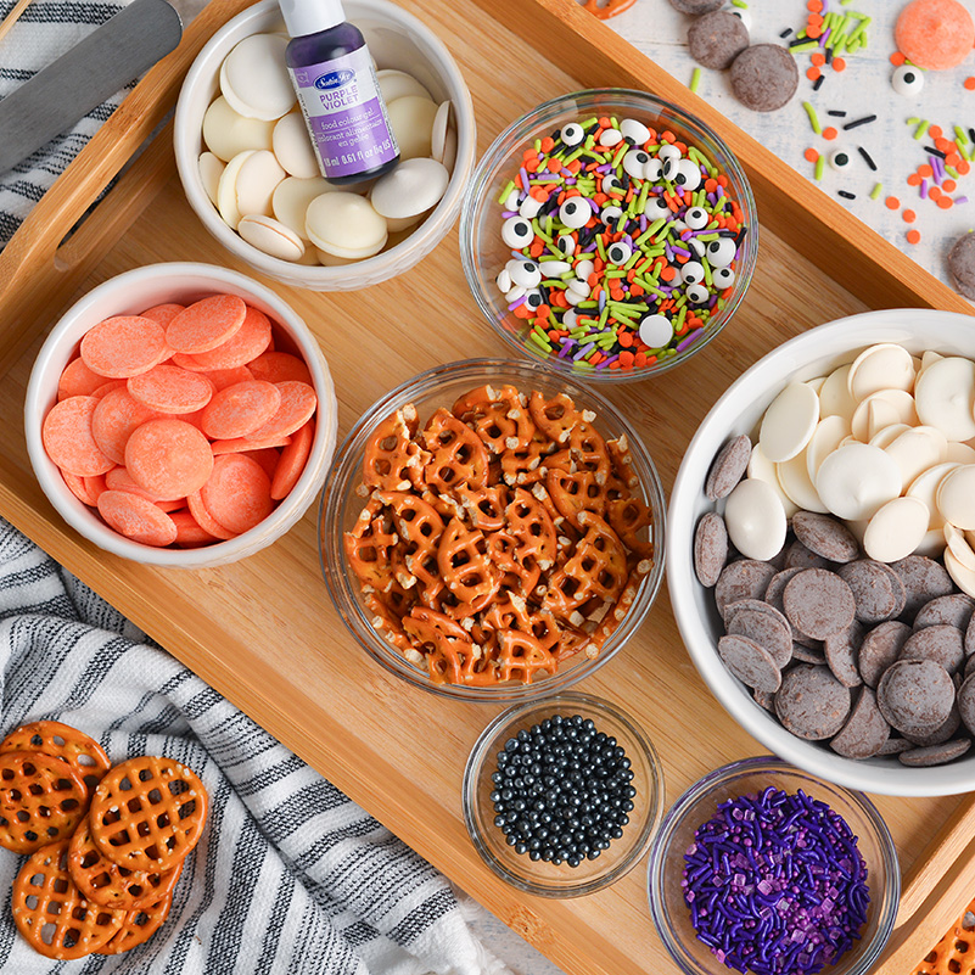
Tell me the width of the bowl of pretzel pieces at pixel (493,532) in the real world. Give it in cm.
11.0
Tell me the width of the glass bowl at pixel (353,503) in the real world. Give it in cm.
11.4
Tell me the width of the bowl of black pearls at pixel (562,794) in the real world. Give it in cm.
6.7
